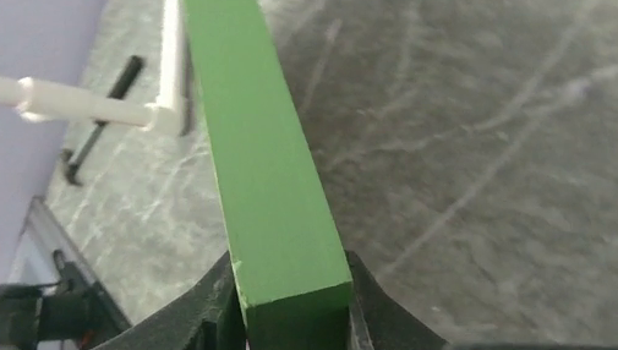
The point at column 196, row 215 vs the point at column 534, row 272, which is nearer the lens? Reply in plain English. Of the point at column 196, row 215 and the point at column 534, row 272, the one in front from the camera's view is the point at column 534, row 272.
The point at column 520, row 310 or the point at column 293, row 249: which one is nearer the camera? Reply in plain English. Comparing how far the point at column 520, row 310 and the point at column 293, row 249 are from the camera, the nearer is the point at column 293, row 249.
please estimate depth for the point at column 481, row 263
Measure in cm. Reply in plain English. Relative to the camera, the point at column 481, row 263 sits at a depth of 37.6 centimeters.
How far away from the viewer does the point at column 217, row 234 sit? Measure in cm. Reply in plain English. Relative to the camera, the point at column 217, row 234 sits at a depth of 58.3 centimeters.
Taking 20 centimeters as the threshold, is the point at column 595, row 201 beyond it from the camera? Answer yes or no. Yes.
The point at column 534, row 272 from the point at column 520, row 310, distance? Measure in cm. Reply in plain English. The point at column 534, row 272 and the point at column 520, row 310 are 2.7 centimeters apart.
